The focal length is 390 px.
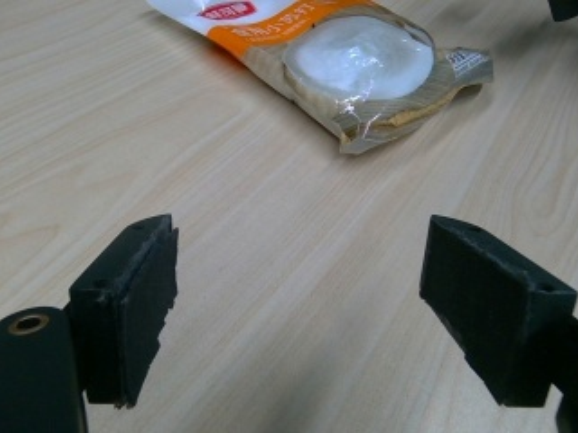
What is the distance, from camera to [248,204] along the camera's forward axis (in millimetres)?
178

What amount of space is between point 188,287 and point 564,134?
9.32 inches

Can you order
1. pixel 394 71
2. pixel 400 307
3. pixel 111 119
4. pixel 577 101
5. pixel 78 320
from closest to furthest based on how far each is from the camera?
pixel 78 320 → pixel 400 307 → pixel 111 119 → pixel 394 71 → pixel 577 101

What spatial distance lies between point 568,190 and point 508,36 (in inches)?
6.73

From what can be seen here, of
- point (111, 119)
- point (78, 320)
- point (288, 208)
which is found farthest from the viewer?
point (111, 119)

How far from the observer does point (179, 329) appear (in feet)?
0.451

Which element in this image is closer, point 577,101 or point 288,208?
point 288,208

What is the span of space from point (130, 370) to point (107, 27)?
26.8 centimetres

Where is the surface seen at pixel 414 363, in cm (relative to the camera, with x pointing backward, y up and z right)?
(-14.1, -5.2, 4.4)

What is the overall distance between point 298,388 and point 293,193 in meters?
0.088

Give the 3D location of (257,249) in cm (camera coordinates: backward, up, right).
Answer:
(-16.3, -1.4, -1.3)

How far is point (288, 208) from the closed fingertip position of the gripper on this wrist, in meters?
0.067

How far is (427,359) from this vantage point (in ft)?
0.467

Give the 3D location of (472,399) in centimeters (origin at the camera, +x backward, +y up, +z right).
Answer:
(-13.6, -6.2, 6.2)

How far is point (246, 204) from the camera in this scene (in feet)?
0.582

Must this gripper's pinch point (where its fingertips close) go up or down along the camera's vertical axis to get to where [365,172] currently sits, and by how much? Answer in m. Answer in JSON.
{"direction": "up", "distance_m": 0.029}

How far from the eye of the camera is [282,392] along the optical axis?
129mm

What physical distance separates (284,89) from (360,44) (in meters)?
0.056

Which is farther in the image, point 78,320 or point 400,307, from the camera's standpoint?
point 400,307

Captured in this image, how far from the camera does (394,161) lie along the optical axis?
0.685ft

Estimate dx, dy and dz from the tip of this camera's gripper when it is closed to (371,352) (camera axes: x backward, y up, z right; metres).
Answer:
(-0.029, -0.042, 0.026)

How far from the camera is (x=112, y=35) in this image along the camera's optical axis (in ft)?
0.838

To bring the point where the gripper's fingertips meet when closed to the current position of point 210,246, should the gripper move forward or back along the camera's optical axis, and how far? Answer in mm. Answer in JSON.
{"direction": "forward", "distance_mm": 48}

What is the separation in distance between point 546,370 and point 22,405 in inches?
3.27

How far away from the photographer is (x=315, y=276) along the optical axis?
0.158m

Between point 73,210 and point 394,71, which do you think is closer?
point 73,210

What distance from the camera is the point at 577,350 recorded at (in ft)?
0.222
